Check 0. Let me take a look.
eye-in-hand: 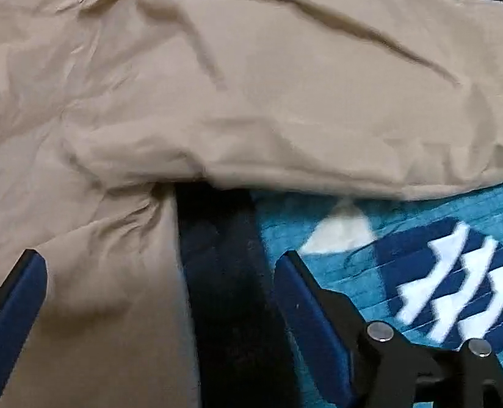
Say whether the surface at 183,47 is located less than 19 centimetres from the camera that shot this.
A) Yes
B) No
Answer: A) Yes
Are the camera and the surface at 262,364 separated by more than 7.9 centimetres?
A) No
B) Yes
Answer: B) Yes
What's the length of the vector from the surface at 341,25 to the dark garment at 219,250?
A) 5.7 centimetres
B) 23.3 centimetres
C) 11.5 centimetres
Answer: C) 11.5 centimetres
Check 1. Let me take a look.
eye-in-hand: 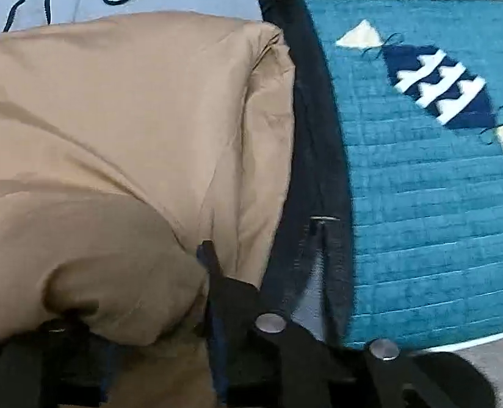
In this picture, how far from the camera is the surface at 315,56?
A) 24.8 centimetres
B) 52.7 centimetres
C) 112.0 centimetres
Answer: A) 24.8 centimetres
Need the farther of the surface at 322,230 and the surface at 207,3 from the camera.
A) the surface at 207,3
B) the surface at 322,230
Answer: A) the surface at 207,3
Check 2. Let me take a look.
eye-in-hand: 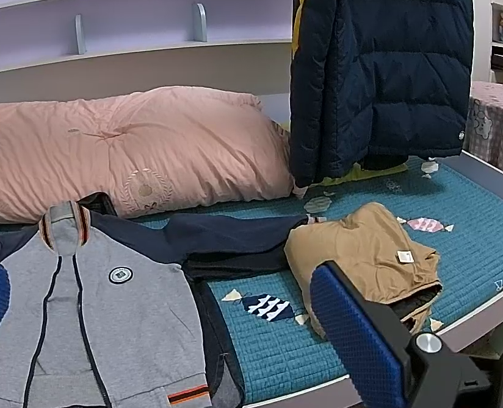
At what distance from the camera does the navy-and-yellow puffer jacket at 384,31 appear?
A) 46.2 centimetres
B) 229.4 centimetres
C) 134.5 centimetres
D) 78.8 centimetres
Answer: D) 78.8 centimetres
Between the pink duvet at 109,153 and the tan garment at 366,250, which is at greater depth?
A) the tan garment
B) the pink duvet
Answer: B) the pink duvet
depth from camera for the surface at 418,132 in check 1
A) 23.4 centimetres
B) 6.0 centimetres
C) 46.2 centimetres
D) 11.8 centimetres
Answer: A) 23.4 centimetres
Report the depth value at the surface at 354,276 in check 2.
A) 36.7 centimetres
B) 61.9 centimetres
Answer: B) 61.9 centimetres
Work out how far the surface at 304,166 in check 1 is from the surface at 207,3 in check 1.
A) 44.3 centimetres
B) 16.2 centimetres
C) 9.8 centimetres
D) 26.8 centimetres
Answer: B) 16.2 centimetres
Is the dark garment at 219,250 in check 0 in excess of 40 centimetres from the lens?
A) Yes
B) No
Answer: B) No
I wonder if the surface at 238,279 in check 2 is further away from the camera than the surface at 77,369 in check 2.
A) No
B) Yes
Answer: B) Yes
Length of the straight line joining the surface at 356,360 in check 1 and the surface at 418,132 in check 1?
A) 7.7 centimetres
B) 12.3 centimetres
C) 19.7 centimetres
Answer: C) 19.7 centimetres
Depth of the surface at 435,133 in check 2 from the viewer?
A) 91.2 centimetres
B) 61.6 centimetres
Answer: A) 91.2 centimetres
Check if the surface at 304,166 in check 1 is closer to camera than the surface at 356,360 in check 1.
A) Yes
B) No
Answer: B) No
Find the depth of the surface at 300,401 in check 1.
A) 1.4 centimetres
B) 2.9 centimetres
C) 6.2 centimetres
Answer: C) 6.2 centimetres
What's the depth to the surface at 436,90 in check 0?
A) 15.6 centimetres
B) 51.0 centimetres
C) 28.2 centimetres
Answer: A) 15.6 centimetres
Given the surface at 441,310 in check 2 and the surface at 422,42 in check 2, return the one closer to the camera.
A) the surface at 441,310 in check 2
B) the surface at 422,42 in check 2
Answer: A) the surface at 441,310 in check 2
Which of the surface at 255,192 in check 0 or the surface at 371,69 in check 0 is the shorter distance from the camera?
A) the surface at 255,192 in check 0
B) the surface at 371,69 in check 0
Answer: B) the surface at 371,69 in check 0
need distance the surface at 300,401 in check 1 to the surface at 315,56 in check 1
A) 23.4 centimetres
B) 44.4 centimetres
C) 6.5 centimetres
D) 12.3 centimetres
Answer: A) 23.4 centimetres
